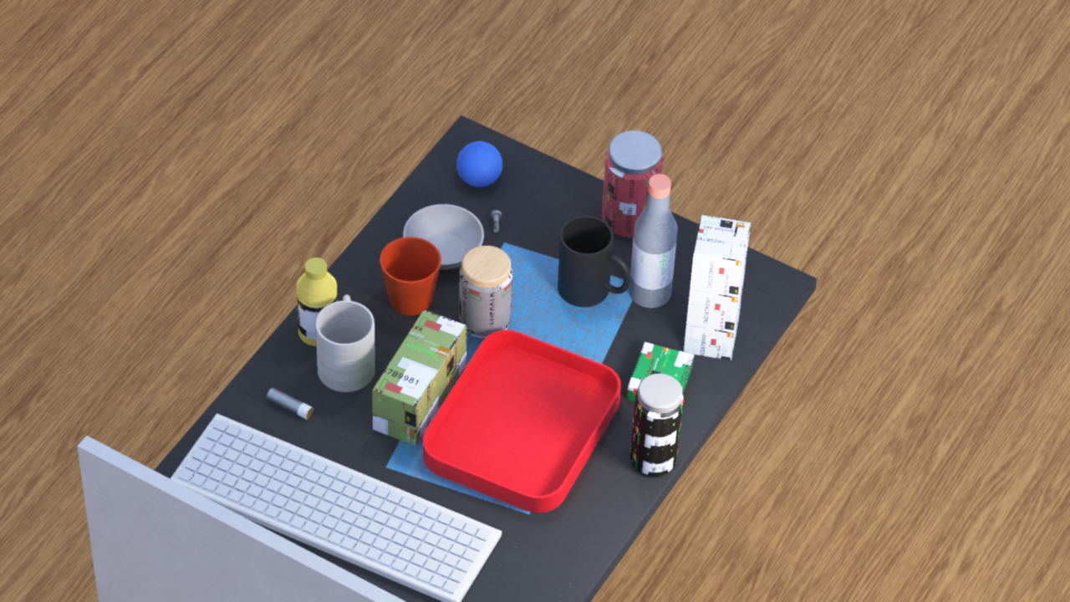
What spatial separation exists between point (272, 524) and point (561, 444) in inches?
16.27

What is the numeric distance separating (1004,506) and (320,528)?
1447mm

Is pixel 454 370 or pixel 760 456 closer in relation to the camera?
pixel 454 370

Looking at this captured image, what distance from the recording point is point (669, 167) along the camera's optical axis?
5556 millimetres

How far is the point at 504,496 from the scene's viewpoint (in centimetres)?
414.5

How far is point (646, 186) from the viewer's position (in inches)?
172.58

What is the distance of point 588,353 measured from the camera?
4.327 metres

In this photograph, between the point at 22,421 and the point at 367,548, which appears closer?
the point at 367,548

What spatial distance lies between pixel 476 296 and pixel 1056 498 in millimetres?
1301

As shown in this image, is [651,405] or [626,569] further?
[626,569]

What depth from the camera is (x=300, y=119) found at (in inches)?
220.71

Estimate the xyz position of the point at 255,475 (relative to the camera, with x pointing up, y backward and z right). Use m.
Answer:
(-0.234, -4.151, -0.375)

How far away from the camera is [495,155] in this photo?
4487 millimetres

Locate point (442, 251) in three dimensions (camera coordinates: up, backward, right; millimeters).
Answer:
(71, -4436, -132)

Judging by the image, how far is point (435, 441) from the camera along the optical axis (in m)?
4.214

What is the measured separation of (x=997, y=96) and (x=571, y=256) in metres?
1.633

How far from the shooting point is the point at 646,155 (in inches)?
172.11
